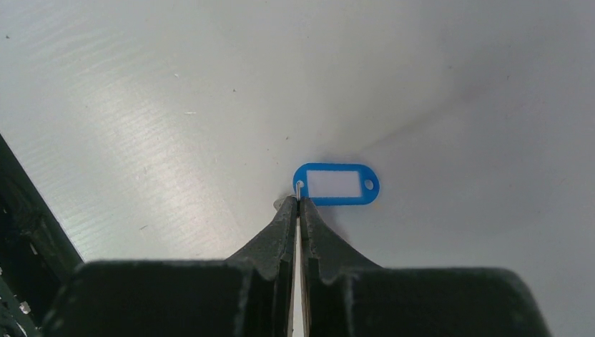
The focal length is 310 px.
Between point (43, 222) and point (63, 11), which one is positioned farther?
point (43, 222)

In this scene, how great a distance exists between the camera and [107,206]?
0.560 feet

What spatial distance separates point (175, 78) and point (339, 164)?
9.9 cm

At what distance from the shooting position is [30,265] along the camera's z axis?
7.16 inches

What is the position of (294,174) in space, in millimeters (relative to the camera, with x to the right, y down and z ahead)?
(-1, 3, 170)

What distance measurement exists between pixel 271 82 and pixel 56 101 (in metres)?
0.115

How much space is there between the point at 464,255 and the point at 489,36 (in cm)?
12.3

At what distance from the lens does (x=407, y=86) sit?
0.165m

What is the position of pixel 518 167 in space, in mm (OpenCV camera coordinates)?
(126, 0, 172)

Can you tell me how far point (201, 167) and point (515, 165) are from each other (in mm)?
177

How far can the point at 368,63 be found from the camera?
0.163 m

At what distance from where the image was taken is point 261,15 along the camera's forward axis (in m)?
0.159

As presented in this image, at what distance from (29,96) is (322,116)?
0.156 metres

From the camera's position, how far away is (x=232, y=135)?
0.166 metres

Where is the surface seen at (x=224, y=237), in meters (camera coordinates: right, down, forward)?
(-0.041, 0.039, 0.174)

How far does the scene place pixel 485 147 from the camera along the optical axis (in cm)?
17.0

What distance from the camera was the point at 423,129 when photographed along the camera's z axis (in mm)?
168

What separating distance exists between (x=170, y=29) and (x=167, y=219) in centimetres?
10.1

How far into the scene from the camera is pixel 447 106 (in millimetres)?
167
